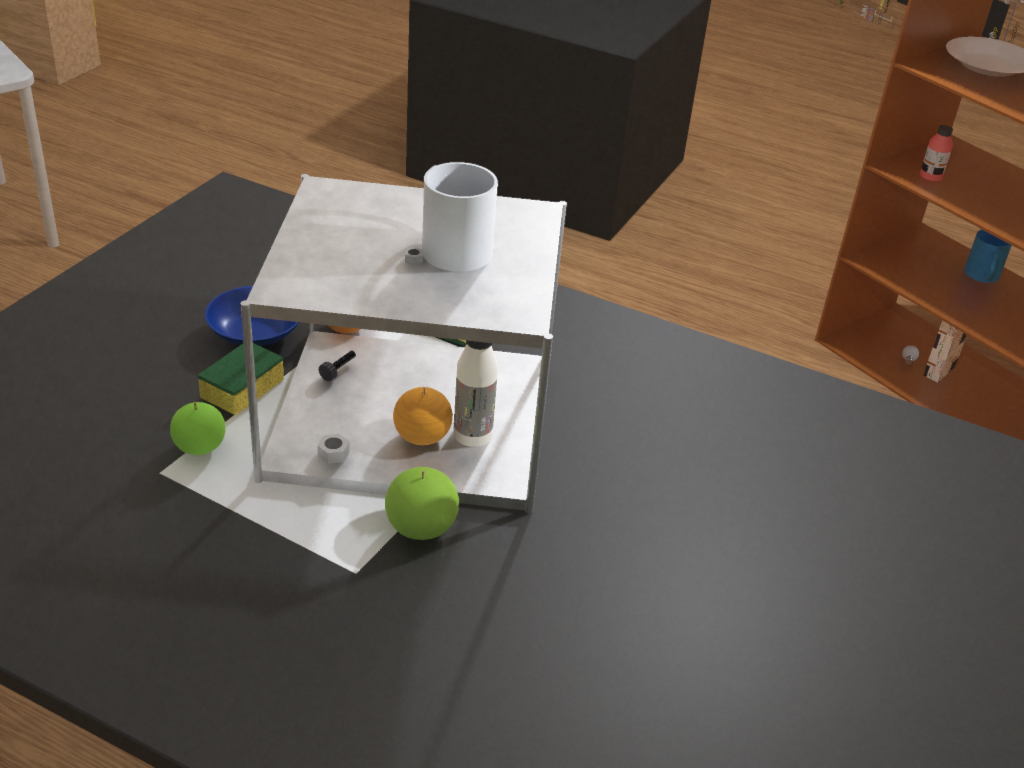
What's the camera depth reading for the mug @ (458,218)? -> 1.28 meters.
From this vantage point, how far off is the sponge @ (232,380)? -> 1.48 meters.
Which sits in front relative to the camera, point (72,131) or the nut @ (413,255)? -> The nut @ (413,255).
